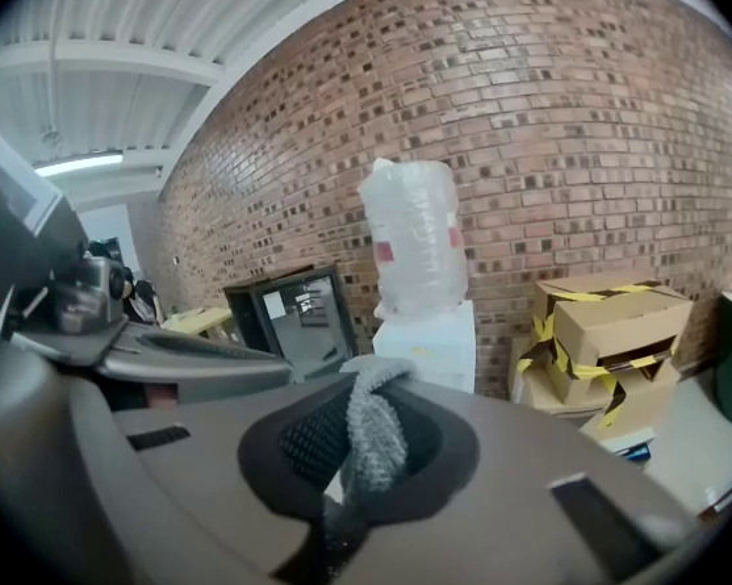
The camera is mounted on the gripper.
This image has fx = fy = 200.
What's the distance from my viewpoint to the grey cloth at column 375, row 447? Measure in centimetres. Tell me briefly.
About 8.3 centimeters.

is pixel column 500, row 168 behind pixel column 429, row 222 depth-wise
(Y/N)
Y

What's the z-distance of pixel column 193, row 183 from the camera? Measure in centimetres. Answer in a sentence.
It's roughly 136.4 centimeters from the lens.

